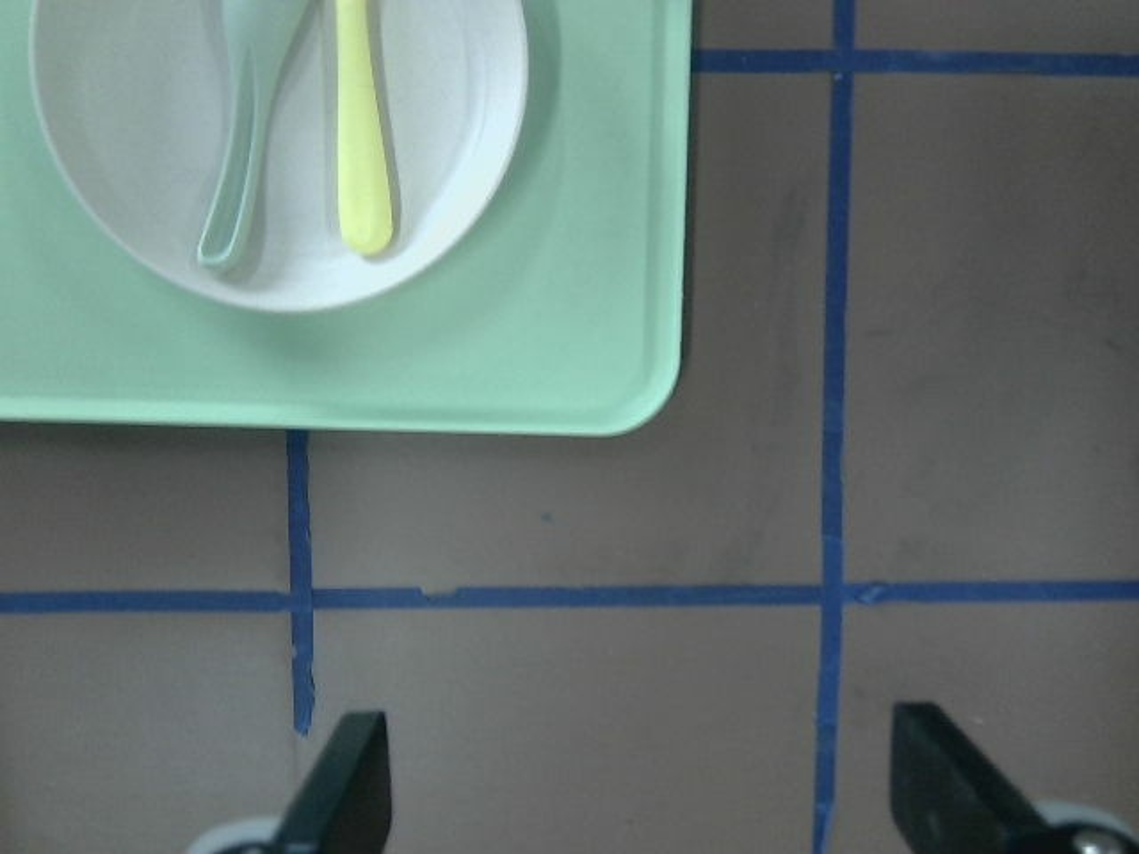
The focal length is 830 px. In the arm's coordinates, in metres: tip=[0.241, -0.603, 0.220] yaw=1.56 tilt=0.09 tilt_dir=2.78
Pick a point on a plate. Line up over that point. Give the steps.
Plate: at (129, 72)
Spot straight below the gripper: (588, 547)
Gap right in the image ~ -0.191 m
Gap up in the image ~ 0.210 m
Image right, in the arm's axes = (cos(yaw), sin(yaw)) = (cos(1.56), sin(1.56)) = (0.011, 1.000)
Image up, in the arm's axes = (-sin(yaw), cos(yaw)) = (-1.000, 0.011)
Move = gap right * image right + gap up * image up = -0.191 * (0.011, 1.000) + 0.210 * (-1.000, 0.011) = (-0.212, -0.189) m
New position = tip + move = (0.241, -0.603) + (-0.212, -0.189) = (0.029, -0.792) m
Length of the move = sqrt((-0.212)**2 + (-0.189)**2) = 0.284 m
Lined up already (within 0.02 m)? 0.284 >= 0.02, so no
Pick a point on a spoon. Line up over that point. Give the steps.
Spoon: at (239, 182)
Spot straight below the gripper: (588, 547)
Gap right in the image ~ -0.150 m
Gap up in the image ~ 0.165 m
Image right, in the arm's axes = (cos(yaw), sin(yaw)) = (cos(1.56), sin(1.56)) = (0.011, 1.000)
Image up, in the arm's axes = (-sin(yaw), cos(yaw)) = (-1.000, 0.011)
Move = gap right * image right + gap up * image up = -0.150 * (0.011, 1.000) + 0.165 * (-1.000, 0.011) = (-0.167, -0.148) m
New position = tip + move = (0.241, -0.603) + (-0.167, -0.148) = (0.074, -0.751) m
Length of the move = sqrt((-0.167)**2 + (-0.148)**2) = 0.223 m
Lined up already (within 0.02 m)? 0.223 >= 0.02, so no
